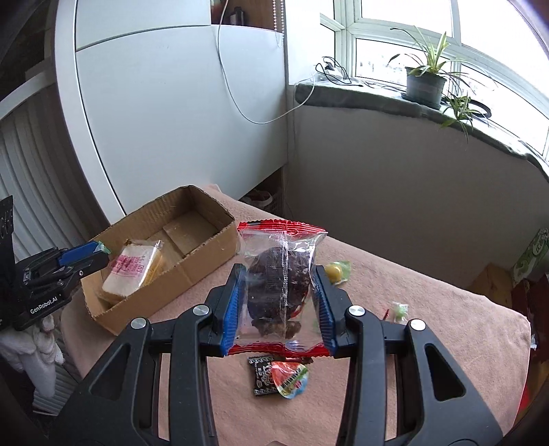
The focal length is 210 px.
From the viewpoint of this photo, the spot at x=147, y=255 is 26.8 centimetres away.
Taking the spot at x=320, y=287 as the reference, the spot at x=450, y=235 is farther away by 47.7 centimetres.
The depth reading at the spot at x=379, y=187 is 66.3 centimetres.
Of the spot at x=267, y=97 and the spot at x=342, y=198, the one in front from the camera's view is the spot at x=267, y=97.
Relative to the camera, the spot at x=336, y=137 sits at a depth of 65.9 centimetres.
